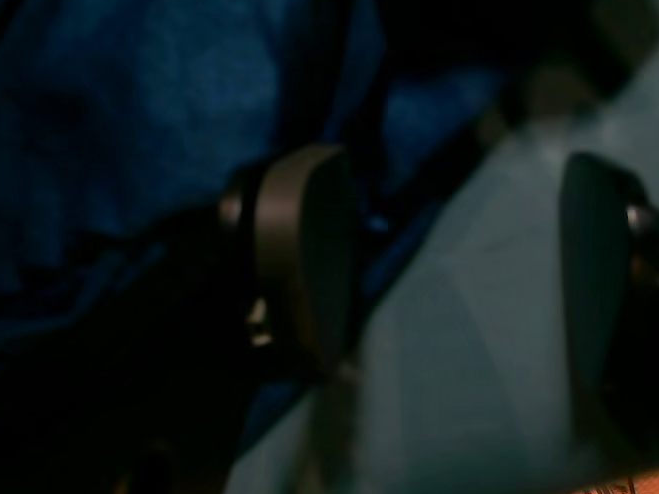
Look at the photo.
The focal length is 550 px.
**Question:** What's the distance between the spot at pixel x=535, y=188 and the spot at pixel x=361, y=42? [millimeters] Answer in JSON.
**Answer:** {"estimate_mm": 53}

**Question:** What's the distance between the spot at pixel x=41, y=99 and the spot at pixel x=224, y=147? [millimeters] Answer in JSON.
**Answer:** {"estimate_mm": 76}

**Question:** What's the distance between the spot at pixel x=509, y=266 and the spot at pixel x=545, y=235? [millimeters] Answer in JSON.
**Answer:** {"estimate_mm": 11}

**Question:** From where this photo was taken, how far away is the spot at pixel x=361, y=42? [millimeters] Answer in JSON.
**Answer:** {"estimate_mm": 128}

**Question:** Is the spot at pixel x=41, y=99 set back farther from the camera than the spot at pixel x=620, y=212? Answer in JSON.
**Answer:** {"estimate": true}

